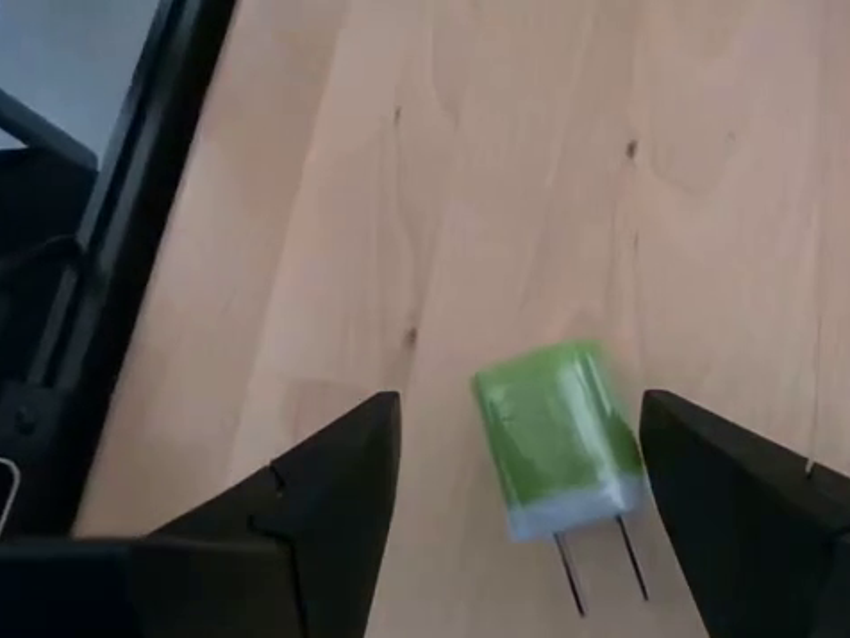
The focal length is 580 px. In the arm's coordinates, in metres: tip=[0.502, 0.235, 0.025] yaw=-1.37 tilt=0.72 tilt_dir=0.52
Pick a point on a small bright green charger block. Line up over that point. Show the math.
Small bright green charger block: pixel (559, 435)
Going straight down, the gripper lands at: (529, 418)
Gap right in the picture ≈ 0.005 m
Gap up in the picture ≈ -0.003 m
Picture right, in the arm's axes = (cos(yaw), sin(yaw)) = (cos(-1.37), sin(-1.37)) = (0.199, -0.980)
Picture up, in the arm's axes = (-sin(yaw), cos(yaw)) = (0.980, 0.199)
Move = gap right × picture right + gap up × picture up = 0.005 × (0.199, -0.980) + (-0.003) × (0.980, 0.199) = (-0.002, -0.005) m
Goal = tip + move = (0.502, 0.235) + (-0.002, -0.005) = (0.500, 0.230) m
Length of the move = √((-0.002)² + (-0.005)²) = 0.005 m
Already lined up (within 0.02 m)? 0.005 < 0.02, so yes
